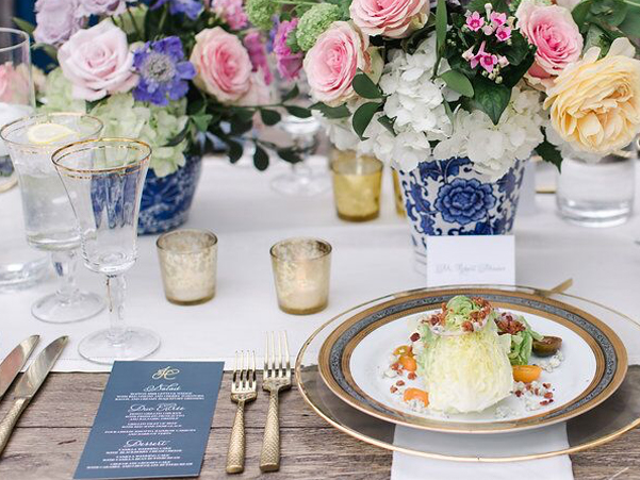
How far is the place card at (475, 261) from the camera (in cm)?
130.5
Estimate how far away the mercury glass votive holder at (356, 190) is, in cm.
152.6
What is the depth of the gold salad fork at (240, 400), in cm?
112.6
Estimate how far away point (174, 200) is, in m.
1.485
